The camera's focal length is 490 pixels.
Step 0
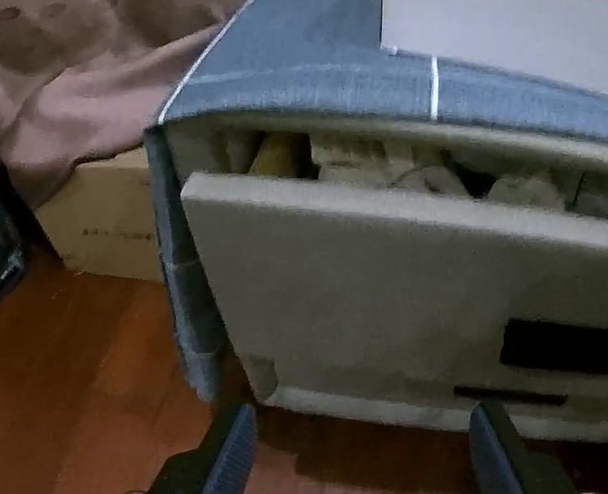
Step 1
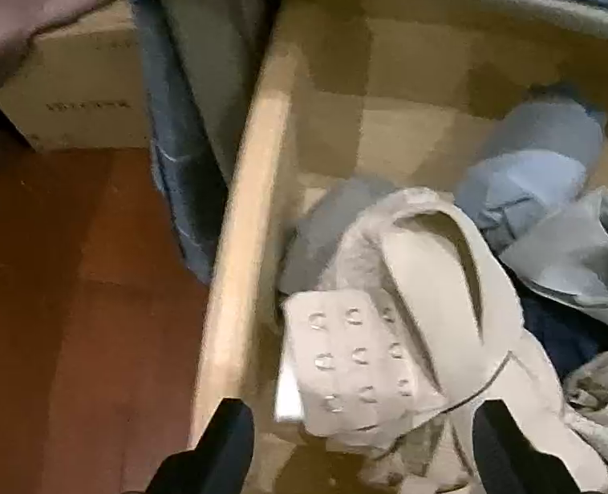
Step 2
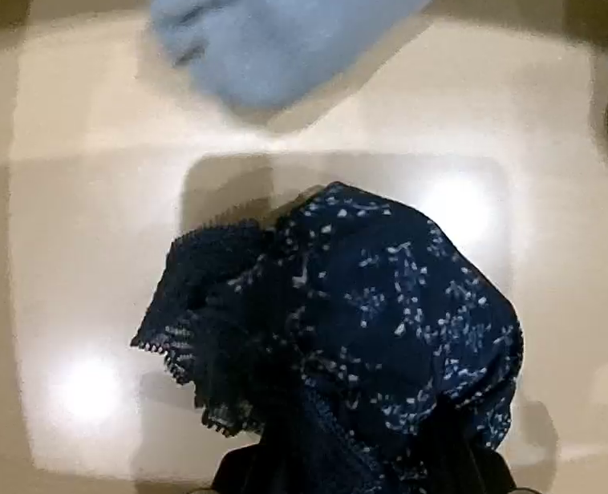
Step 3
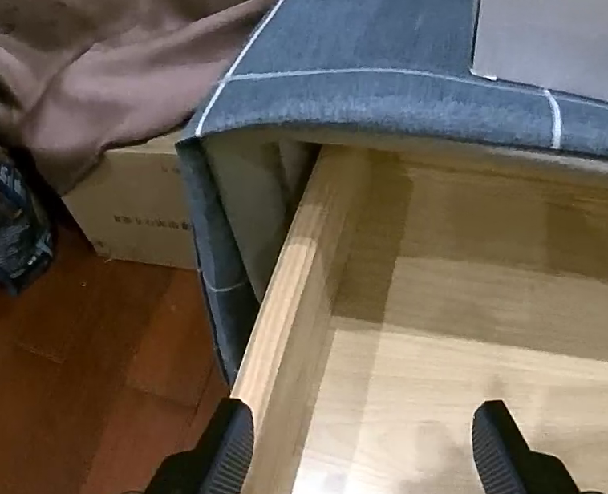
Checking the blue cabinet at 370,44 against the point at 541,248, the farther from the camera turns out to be the point at 541,248.
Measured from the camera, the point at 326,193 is 24 cm away.
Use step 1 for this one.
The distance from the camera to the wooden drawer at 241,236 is 17 cm.
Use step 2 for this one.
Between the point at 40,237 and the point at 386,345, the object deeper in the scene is the point at 40,237.
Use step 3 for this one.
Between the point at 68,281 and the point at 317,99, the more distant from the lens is the point at 68,281.
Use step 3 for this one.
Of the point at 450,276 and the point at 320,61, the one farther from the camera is the point at 450,276.
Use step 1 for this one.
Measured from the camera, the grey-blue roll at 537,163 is 19 cm away.
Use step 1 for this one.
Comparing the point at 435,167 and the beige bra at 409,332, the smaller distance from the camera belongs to the beige bra at 409,332.
